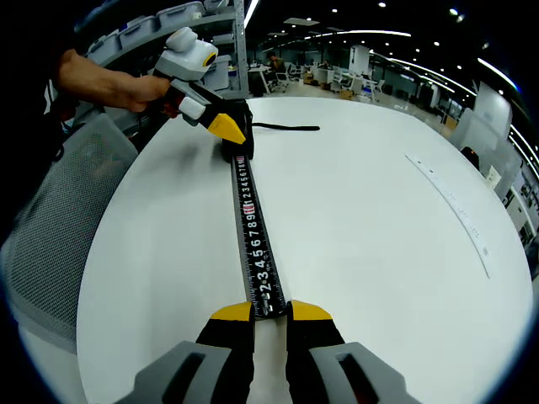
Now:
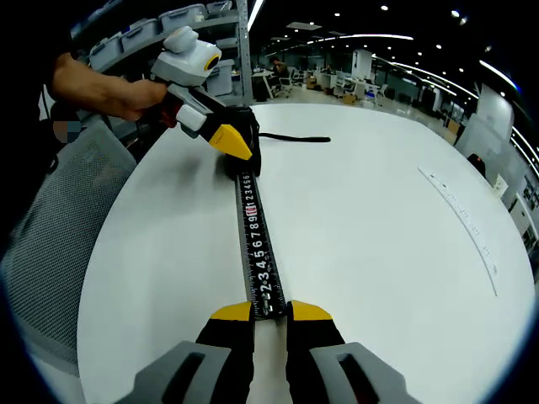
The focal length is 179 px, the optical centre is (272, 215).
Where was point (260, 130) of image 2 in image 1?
[254, 120]
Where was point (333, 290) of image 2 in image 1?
[317, 252]
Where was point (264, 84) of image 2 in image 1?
[261, 79]
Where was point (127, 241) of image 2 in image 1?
[131, 218]
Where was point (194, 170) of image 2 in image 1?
[194, 155]
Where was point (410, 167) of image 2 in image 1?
[397, 153]
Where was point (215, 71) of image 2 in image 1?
[212, 67]
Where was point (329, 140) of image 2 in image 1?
[319, 128]
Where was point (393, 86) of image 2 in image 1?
[391, 82]
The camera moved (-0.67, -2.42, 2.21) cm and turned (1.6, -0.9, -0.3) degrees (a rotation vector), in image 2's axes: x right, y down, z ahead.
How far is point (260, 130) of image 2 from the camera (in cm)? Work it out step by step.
Same point in image 1: (254, 120)
Lens distortion: too large to triangulate
Depth by eye ≈ 35.1 cm
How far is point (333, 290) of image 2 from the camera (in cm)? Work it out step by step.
Same point in image 1: (317, 252)
Lens distortion: too large to triangulate
Depth by eye ≈ 13.2 cm
